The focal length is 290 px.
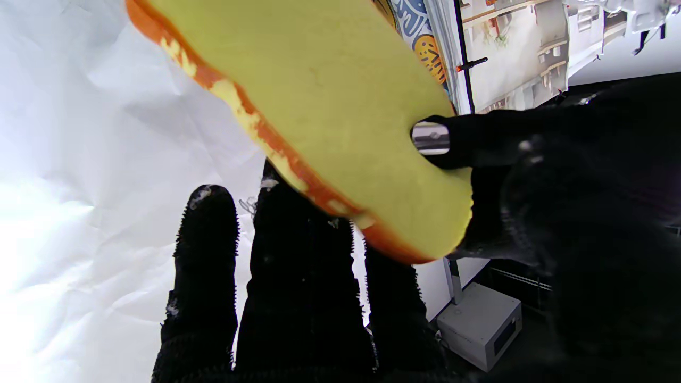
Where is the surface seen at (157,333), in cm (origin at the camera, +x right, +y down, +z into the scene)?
(-38.0, 29.9, 62.4)

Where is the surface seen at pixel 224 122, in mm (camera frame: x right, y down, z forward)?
(-269, -180, 721)

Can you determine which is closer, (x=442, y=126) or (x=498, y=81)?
(x=442, y=126)

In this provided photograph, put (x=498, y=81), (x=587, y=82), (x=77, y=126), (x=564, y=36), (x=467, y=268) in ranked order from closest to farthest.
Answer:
(x=77, y=126), (x=498, y=81), (x=467, y=268), (x=564, y=36), (x=587, y=82)

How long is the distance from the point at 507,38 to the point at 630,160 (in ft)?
9.400

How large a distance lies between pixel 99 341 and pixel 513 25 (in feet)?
10.301

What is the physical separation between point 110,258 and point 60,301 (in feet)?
0.355

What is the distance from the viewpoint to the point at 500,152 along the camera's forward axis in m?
0.119

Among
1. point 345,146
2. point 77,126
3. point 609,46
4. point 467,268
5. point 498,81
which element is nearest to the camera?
point 345,146

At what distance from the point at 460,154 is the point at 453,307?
257.5 centimetres

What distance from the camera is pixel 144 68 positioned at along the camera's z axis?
25.53 inches

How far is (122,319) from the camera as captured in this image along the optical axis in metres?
0.604

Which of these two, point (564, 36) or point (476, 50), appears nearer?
point (476, 50)

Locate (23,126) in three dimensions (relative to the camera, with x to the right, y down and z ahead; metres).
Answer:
(-0.557, -0.124, 0.512)

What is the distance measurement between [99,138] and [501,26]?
9.086ft

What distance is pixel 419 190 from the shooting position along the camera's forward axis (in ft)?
0.371

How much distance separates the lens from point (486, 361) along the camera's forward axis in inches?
79.56

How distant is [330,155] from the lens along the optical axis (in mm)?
98

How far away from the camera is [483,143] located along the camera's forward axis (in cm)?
12.0

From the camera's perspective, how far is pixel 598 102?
123mm

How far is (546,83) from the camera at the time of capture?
2624 mm

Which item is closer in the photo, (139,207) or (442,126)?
(442,126)

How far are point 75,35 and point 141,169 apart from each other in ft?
0.953
